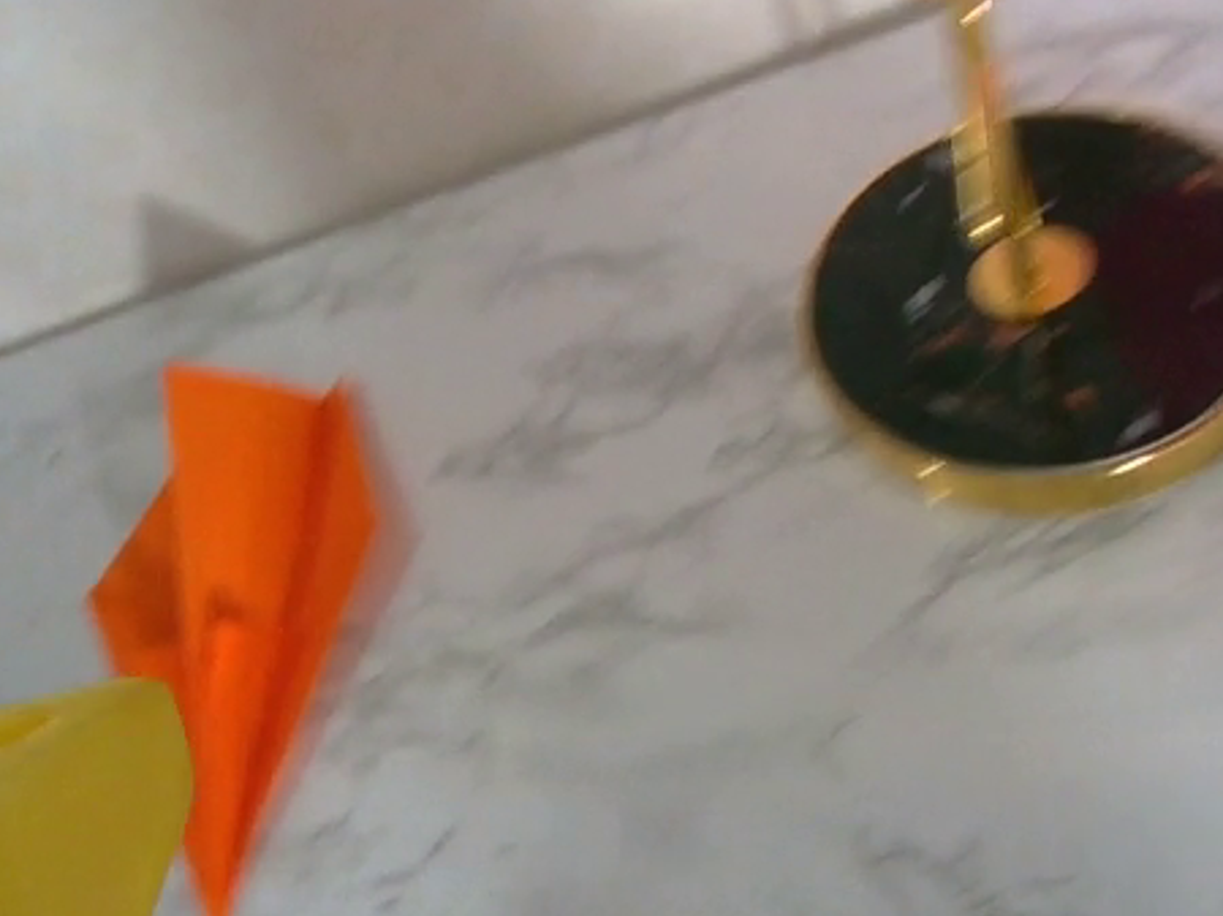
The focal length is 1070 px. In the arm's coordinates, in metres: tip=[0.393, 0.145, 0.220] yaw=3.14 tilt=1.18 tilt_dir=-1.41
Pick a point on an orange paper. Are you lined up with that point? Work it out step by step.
Orange paper: pixel (221, 602)
Where the gripper would land if lowered vertically: below the image
Gap right in the image ≈ -0.252 m
Gap up in the image ≈ 0.141 m
Image right, in the arm's axes = (cos(yaw), sin(yaw)) = (cos(3.14), sin(3.14)) = (-1.000, 0.002)
Image up, in the arm's axes = (-sin(yaw), cos(yaw)) = (-0.002, -1.000)
Move = gap right * image right + gap up * image up = -0.252 * (-1.000, 0.002) + 0.141 * (-0.002, -1.000) = (0.252, -0.142) m
Goal = tip + move = (0.393, 0.145) + (0.252, -0.142) = (0.645, 0.003) m
Distance to move = sqrt(0.252^2 + (-0.142)^2) = 0.289 m
Lined up (within 0.02 m)? 0.289 >= 0.02, so no
